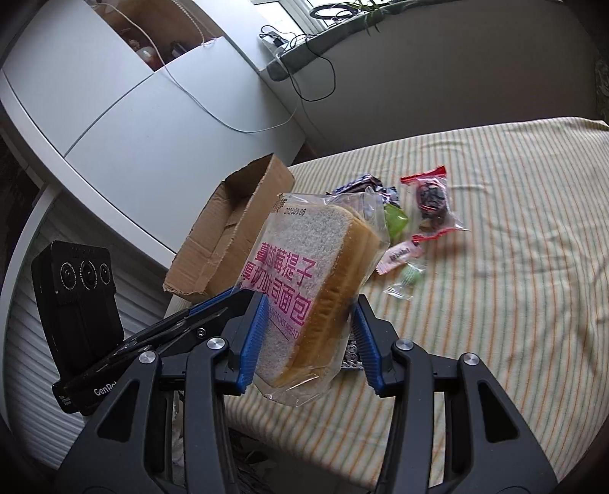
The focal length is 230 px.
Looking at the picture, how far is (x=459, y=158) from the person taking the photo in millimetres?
228

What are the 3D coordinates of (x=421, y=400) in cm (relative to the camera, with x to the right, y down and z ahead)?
(3.4, 4.7, 5.0)

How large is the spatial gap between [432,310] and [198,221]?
413 millimetres

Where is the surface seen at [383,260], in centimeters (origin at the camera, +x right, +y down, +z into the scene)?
(7.2, 1.9, 20.9)

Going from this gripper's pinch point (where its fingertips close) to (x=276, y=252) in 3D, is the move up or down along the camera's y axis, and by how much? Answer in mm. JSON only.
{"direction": "up", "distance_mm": 30}

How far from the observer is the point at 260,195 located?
323 mm

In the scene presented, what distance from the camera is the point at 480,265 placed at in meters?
0.16

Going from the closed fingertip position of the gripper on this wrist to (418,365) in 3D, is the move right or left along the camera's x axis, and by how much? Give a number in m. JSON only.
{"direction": "right", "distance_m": 0.037}

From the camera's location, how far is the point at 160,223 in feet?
1.46

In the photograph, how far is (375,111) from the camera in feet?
2.09

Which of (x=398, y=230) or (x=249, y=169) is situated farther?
(x=249, y=169)

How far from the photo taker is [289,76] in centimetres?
62.4

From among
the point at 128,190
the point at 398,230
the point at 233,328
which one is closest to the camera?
the point at 233,328

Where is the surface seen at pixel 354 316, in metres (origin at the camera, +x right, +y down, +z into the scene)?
(0.024, 0.038, 0.109)

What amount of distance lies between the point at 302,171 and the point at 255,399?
36.3cm

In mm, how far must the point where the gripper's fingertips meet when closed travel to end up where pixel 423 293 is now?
109

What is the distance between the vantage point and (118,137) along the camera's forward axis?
35.0 centimetres

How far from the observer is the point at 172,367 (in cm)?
6.5

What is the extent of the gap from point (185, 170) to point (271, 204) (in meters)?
0.30

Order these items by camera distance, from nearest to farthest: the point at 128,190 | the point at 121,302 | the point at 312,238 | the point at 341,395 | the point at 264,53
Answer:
1. the point at 312,238
2. the point at 341,395
3. the point at 128,190
4. the point at 121,302
5. the point at 264,53

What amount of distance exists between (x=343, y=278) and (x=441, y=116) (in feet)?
2.33

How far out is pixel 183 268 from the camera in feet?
1.25

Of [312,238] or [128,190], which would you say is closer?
[312,238]

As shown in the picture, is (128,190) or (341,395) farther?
(128,190)

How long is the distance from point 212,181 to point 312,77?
44.8 cm

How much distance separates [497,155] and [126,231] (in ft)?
2.05

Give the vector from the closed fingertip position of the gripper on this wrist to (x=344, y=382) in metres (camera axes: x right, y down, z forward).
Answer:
(0.031, 0.083, 0.038)
